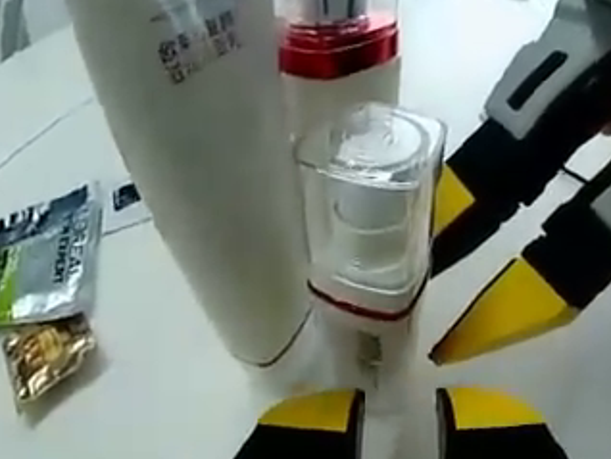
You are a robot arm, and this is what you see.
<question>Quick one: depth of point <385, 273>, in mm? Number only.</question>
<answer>90</answer>
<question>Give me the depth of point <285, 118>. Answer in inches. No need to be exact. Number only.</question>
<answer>4</answer>
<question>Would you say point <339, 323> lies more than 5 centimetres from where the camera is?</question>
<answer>Yes.</answer>
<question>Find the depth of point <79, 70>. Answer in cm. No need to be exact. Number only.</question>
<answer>52</answer>
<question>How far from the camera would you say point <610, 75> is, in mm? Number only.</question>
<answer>94</answer>
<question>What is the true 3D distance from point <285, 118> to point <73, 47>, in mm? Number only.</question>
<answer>763</answer>
